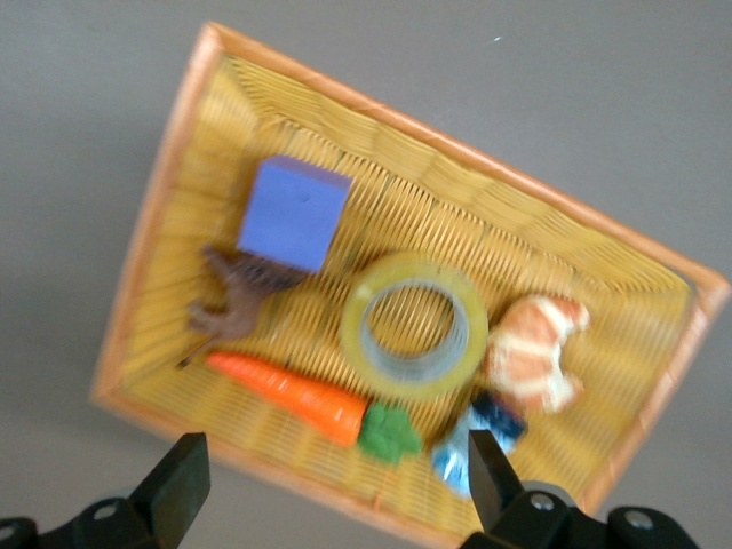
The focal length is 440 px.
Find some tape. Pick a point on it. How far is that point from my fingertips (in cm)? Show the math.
Where the fingertips would meet: at (339, 437), depth ≈ 16.4 cm
Tape: at (430, 374), depth ≈ 34.6 cm
Forward = object depth - fingertip depth = 34.6 - 16.4 = 18.2 cm
Right of the fingertips ≈ 5.9 cm
Down from the fingertips ≈ 1.7 cm
Straight-line distance = √(forward² + right² + down²) = √(18.2² + 5.9² + 1.7²) = 19.2 cm
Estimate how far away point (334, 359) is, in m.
0.386
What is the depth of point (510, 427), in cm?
35.9
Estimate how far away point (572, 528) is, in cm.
9.8
